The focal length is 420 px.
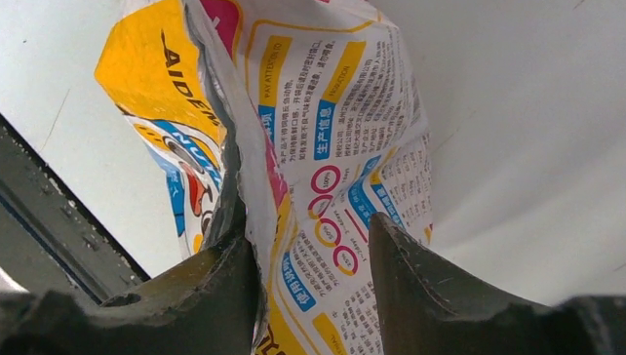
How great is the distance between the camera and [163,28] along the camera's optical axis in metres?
0.136

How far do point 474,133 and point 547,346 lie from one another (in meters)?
0.352

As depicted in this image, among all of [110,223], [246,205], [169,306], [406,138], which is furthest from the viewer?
[110,223]

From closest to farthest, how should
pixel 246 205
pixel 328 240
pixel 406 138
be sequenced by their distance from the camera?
pixel 246 205
pixel 328 240
pixel 406 138

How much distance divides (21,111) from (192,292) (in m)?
0.415

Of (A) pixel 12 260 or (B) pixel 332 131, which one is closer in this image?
(B) pixel 332 131

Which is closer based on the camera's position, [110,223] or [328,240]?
[328,240]

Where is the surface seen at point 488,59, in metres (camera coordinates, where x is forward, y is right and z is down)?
(0.347, 0.147, -0.099)

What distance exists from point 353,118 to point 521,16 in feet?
0.704

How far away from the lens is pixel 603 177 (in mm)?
369

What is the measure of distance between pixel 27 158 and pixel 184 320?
43.2 cm

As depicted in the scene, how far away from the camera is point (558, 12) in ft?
1.089

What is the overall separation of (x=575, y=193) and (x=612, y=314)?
40.3 cm

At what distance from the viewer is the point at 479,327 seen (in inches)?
1.87

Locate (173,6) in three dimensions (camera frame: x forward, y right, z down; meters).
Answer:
(0.128, -0.043, -0.053)

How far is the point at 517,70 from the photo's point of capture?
0.348 m

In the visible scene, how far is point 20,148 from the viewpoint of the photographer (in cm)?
40.6

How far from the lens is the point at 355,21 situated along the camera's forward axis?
170 mm

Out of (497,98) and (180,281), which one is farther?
(497,98)

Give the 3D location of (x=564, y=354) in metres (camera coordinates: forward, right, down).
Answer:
(0.037, 0.022, 0.016)

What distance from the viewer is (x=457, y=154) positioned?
373mm

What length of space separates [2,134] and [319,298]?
1.215 ft

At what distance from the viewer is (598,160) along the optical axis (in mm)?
364
